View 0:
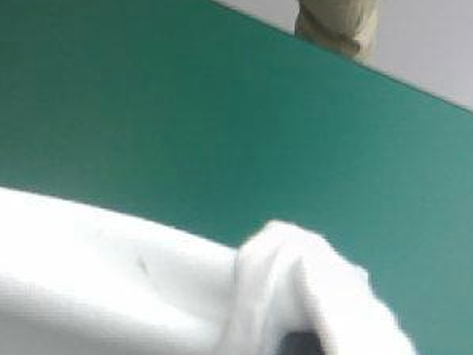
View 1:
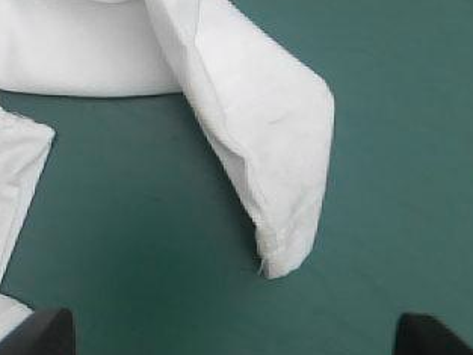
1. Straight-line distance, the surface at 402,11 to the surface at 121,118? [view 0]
144.4 centimeters
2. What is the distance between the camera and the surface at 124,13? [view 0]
71.9 centimeters
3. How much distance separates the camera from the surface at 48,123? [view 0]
63.9 centimeters
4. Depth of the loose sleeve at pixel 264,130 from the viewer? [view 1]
31.4 centimeters
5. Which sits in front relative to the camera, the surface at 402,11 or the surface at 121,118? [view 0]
The surface at 121,118
